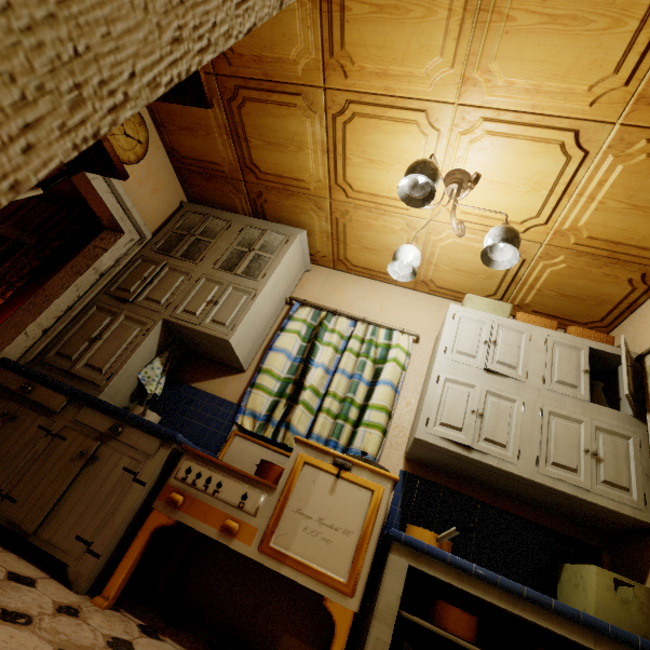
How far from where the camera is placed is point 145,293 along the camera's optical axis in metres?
2.89

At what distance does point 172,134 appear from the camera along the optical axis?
3043mm

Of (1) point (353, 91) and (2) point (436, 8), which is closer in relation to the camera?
(2) point (436, 8)

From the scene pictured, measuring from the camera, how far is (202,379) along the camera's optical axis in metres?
2.97

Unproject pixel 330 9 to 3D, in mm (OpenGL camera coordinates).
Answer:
(33, 1735, -1916)

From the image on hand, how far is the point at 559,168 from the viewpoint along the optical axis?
208cm

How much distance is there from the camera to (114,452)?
1992 millimetres

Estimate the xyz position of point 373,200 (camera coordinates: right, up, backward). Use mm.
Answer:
(385, 997, -2772)

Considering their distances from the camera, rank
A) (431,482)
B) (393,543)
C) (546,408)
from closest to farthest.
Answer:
(393,543)
(546,408)
(431,482)

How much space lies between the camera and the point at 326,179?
9.16 ft

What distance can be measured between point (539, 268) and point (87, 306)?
142 inches

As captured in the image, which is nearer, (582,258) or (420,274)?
(582,258)

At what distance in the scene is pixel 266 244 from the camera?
3147mm

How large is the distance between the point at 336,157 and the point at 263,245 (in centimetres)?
99

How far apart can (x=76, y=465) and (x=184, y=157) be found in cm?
265

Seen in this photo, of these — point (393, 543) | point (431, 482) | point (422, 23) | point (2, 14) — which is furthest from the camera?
point (431, 482)

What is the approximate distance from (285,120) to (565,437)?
2813 millimetres

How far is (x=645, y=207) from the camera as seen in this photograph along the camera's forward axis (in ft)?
6.79

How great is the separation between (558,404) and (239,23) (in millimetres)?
2507

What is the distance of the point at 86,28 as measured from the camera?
0.40 metres

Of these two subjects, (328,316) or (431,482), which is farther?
(328,316)

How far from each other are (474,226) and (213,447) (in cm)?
258

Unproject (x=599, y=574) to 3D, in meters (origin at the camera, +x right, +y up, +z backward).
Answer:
(1.34, -1.22, -1.67)
